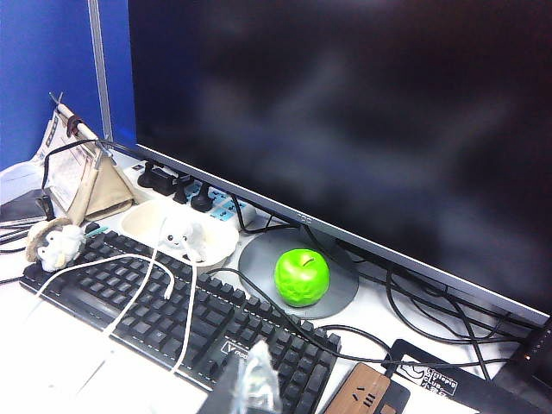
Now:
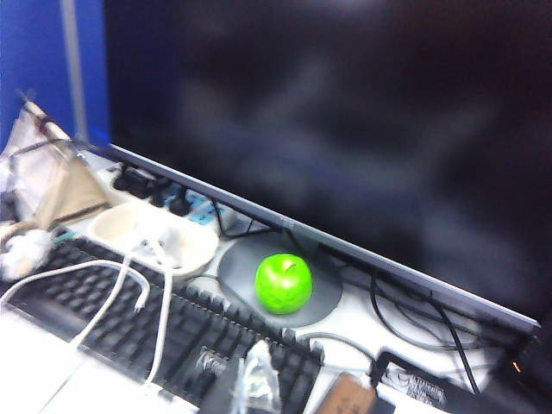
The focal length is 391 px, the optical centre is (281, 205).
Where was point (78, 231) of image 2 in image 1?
[108, 226]
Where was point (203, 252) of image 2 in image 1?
[224, 246]
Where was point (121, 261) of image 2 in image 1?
[148, 255]
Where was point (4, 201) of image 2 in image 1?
[39, 198]
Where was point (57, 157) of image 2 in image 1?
[87, 156]
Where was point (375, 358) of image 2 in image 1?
[390, 350]
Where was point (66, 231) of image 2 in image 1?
[97, 227]
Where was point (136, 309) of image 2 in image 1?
[163, 300]
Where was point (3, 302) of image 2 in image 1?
[39, 293]
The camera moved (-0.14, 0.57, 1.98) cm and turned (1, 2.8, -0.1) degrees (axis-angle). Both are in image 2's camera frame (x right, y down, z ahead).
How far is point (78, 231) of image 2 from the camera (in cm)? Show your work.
Same point in image 1: (108, 226)
Lens distortion: small
Without the rotation = (108, 226) rotated by (-1, -2.8, 0.1) degrees = (84, 233)
Shift in x = 84 - 78 = 6 px, too small to triangulate
Depth ~ 64.4 cm
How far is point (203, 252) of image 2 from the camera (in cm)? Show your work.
Same point in image 1: (224, 246)
Lens distortion: small
Without the rotation = (224, 246) rotated by (-1, -2.8, 0.1) degrees = (204, 253)
Shift in x = 204 - 203 = 1 px, too small to triangulate
Depth ~ 61.6 cm
